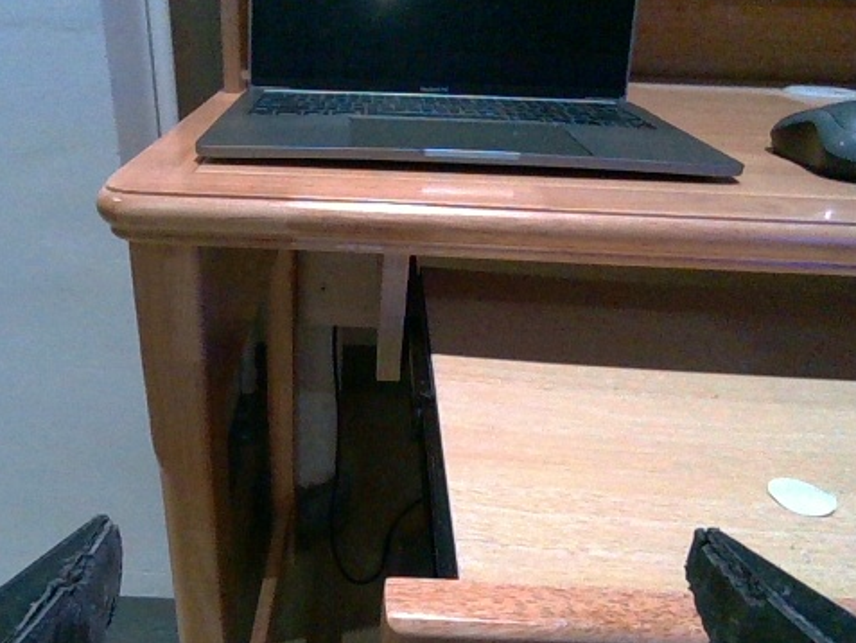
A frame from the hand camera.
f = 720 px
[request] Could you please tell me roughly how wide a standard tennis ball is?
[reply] About 6.7 cm across
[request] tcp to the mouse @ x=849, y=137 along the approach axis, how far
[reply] 13.1 inches
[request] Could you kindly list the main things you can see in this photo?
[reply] I can see a laptop, a computer mouse, a wooden desk, a pulled-out drawer or tray, a flat white oval item, a black cable and two gripper fingers.
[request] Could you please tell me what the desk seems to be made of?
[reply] The desk seems to be made of wood.
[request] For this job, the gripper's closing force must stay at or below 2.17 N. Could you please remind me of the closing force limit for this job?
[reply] The closing force limit for this job is 2.17 N.
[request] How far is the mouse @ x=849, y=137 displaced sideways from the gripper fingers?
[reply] Right by 10.7 inches
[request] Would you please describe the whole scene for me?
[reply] An open laptop with a dark screen sits on a wooden desk, with a dark computer mouse to its right. Below the desktop, a pulled-out drawer or tray holds a flat, white, oval item, and a black cable hangs in the dark space beside it. A pale wall is on the left, and dark gripper fingers show at the lower corners.
